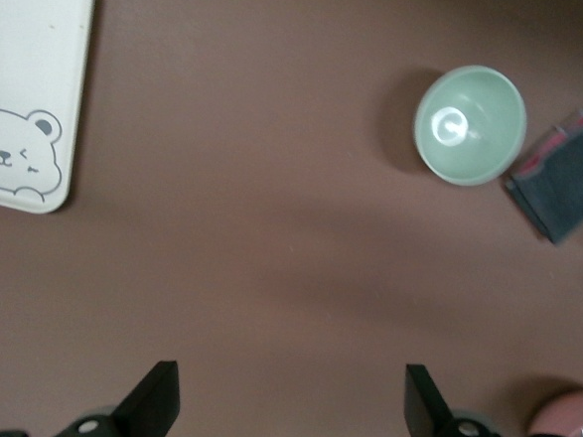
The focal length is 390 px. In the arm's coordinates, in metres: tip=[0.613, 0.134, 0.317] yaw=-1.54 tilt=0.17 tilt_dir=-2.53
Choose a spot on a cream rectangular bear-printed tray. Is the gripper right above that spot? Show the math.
Cream rectangular bear-printed tray: at (40, 101)
Going straight down, the gripper lands at: (284, 215)
Offset right in the image ≈ -0.255 m
Offset up in the image ≈ 0.133 m
Image right, in the arm's axes = (cos(yaw), sin(yaw)) = (cos(-1.54), sin(-1.54)) = (0.031, -1.000)
Image up, in the arm's axes = (-sin(yaw), cos(yaw)) = (1.000, 0.031)
Move = offset right · image right + offset up · image up = -0.255 · (0.031, -1.000) + 0.133 · (1.000, 0.031) = (0.125, 0.259) m
Goal = tip + move = (0.613, 0.134) + (0.125, 0.259) = (0.738, 0.393) m
Distance to move = √(0.125² + 0.259²) = 0.288 m
Lined up (within 0.02 m)? 0.288 ≥ 0.02, so no
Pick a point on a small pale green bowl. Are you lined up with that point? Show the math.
Small pale green bowl: at (468, 124)
Going straight down, the gripper lands at: (284, 215)
Offset right in the image ≈ 0.218 m
Offset up in the image ≈ 0.106 m
Image right, in the arm's axes = (cos(yaw), sin(yaw)) = (cos(-1.54), sin(-1.54)) = (0.031, -1.000)
Image up, in the arm's axes = (-sin(yaw), cos(yaw)) = (1.000, 0.031)
Move = offset right · image right + offset up · image up = 0.218 · (0.031, -1.000) + 0.106 · (1.000, 0.031) = (0.113, -0.215) m
Goal = tip + move = (0.613, 0.134) + (0.113, -0.215) = (0.726, -0.081) m
Distance to move = √(0.113² + (-0.215)²) = 0.243 m
Lined up (within 0.02 m)? 0.243 ≥ 0.02, so no
